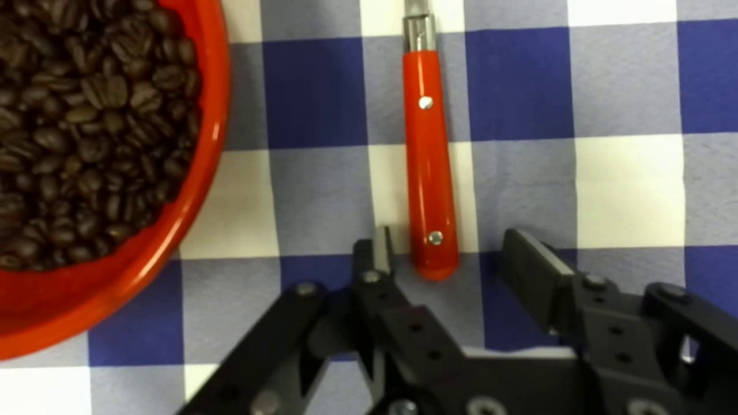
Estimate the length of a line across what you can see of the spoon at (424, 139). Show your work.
Actual span ≈ 1.5 cm
Edges: (406, 141), (447, 138)
Span in the image = sqrt((447 - 406)^2 + (141 - 138)^2) = 41 px
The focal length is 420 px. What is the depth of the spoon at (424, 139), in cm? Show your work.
Distance from the camera = focal length * actual span / span in the image = 420 * 1.5 / 41 = 15.4 cm
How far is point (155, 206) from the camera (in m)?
0.158
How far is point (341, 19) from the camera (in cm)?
16.7
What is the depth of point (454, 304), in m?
0.168
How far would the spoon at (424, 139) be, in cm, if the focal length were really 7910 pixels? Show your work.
Distance from the camera = focal length * actual span / span in the image = 7910 * 1.5 / 41 = 289.4 cm
